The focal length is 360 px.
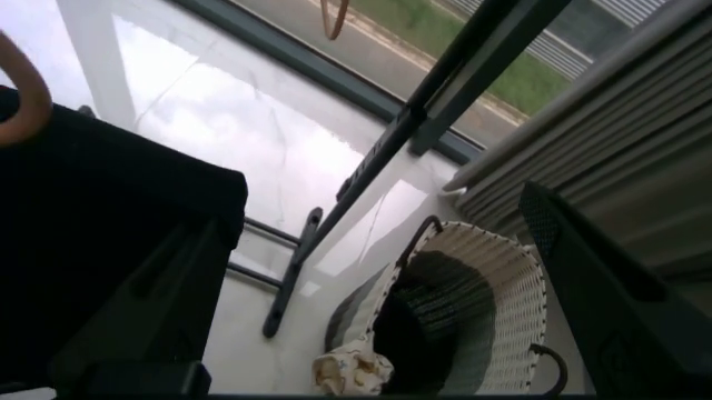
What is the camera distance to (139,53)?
3.600 ft

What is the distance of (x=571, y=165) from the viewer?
1.053m

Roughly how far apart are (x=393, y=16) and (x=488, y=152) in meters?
0.532

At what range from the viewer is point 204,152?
1.058 metres

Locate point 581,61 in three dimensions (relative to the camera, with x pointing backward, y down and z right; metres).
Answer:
(-1.012, -0.393, 0.637)

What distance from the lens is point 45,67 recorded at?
38.78 inches

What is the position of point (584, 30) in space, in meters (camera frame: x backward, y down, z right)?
(-0.953, -0.453, 0.609)

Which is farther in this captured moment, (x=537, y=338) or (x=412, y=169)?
(x=412, y=169)

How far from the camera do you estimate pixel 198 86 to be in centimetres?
112.8

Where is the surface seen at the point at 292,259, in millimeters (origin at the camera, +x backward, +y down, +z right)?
(-1017, 167, -180)

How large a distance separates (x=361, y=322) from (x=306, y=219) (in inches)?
19.35

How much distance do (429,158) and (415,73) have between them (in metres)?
0.312

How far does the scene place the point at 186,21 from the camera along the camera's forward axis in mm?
1198

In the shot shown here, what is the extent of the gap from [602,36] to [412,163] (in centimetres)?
65.9

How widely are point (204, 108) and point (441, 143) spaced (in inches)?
32.76

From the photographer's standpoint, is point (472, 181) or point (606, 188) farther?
point (472, 181)

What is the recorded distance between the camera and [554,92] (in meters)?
1.103

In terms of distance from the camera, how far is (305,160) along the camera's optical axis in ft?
3.825

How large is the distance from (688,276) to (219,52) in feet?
5.686

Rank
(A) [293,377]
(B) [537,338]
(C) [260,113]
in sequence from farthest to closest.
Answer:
(C) [260,113], (A) [293,377], (B) [537,338]

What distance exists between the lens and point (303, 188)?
3.696 feet

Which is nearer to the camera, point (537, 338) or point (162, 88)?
point (537, 338)

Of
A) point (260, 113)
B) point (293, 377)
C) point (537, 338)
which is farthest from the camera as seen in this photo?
point (260, 113)
